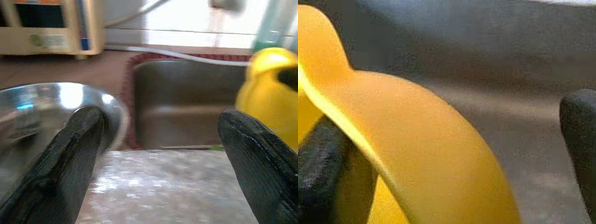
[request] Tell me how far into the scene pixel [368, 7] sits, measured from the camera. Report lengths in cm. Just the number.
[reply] 30.9
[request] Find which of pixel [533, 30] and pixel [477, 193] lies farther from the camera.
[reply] pixel [533, 30]
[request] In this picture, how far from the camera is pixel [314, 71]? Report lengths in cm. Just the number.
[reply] 7.5
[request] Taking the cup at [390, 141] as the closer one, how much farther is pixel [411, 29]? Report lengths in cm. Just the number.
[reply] 24.8
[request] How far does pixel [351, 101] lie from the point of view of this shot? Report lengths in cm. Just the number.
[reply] 7.2
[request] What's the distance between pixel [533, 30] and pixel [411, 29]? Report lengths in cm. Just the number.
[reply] 11.6
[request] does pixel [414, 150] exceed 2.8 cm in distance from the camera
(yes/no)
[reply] Yes
